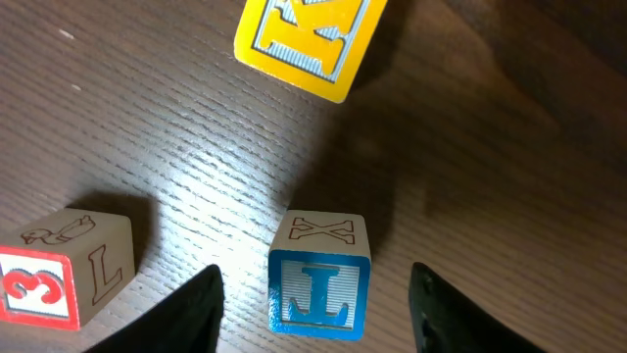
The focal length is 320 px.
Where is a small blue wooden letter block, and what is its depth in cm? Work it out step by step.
Location: (318, 266)
Edge pixels: (268, 270), (369, 278)
Span in the image = sqrt((369 - 268)**2 + (278 - 270)**2) = 101 px
True span ~ 2.9 cm
Depth = focal length * true span / span in the image = 320 * 2.9 / 101 = 9.2 cm
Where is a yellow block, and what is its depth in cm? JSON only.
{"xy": [301, 37], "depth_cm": 7.6}
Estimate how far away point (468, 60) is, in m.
0.102
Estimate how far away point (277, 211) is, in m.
0.121
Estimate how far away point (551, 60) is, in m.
0.100
